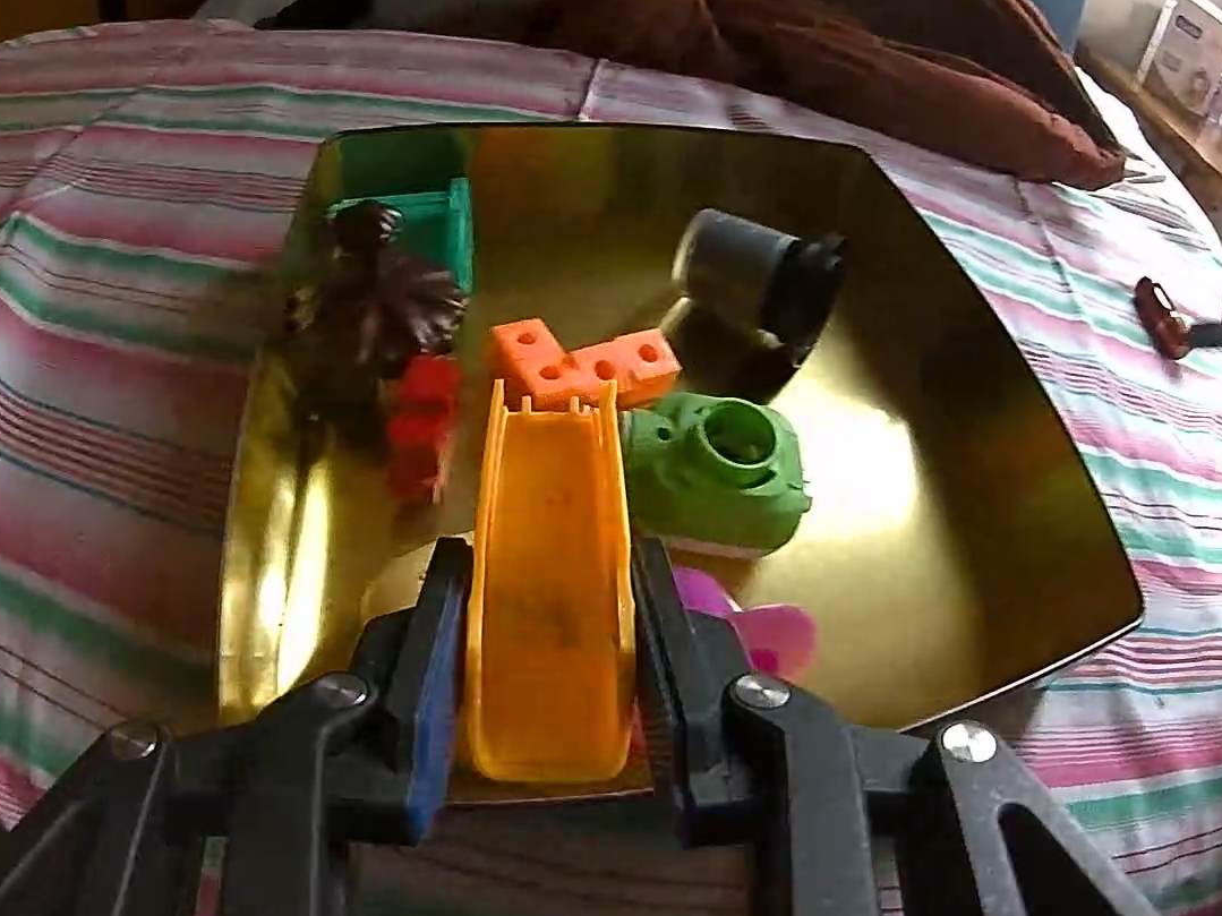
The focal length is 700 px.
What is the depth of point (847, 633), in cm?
21.1
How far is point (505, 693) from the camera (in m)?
0.100
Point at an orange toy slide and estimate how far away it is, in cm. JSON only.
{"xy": [553, 591], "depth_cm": 11.0}
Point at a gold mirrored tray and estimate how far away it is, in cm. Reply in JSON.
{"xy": [960, 376], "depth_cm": 26.5}
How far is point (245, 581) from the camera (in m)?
0.168
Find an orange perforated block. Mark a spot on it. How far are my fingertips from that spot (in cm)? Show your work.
Where the fingertips would meet: at (547, 554), depth ≈ 13.1 cm
Orange perforated block: at (581, 365), depth ≈ 24.3 cm
Forward = object depth - fingertip depth = 24.3 - 13.1 = 11.2 cm
Right of the fingertips ≈ 1.2 cm
Down from the fingertips ≈ -3.8 cm
Distance = √(forward² + right² + down²) = √(11.2² + 1.2² + (-3.8)²) = 11.9 cm
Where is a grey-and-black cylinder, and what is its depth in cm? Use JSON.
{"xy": [762, 268], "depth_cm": 26.4}
